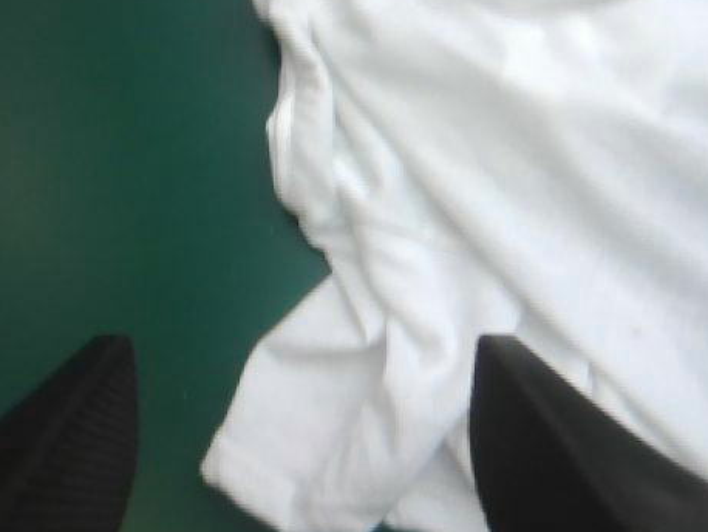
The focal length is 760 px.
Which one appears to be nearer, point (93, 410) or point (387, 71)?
point (93, 410)

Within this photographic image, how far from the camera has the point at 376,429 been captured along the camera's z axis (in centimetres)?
29.3

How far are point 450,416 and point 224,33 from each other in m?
0.202

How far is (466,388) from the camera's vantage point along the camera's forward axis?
0.954 ft

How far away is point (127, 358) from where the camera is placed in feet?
0.366

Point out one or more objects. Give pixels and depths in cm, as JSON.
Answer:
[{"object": "T-shirt", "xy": [557, 166], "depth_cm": 32.3}]

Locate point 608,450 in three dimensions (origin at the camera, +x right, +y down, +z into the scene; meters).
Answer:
(0.027, 0.020, 0.088)

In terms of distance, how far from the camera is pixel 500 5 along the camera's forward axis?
0.347 m

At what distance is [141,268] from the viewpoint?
1.070 ft

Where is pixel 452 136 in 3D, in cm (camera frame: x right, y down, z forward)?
(4.2, -5.6, 32.9)

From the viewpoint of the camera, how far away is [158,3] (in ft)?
1.184

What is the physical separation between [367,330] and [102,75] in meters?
0.176

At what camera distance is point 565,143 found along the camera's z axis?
325 mm

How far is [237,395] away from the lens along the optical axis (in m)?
0.309

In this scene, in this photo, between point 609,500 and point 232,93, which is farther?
point 232,93

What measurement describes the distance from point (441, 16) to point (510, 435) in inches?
10.90

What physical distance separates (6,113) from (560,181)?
254mm
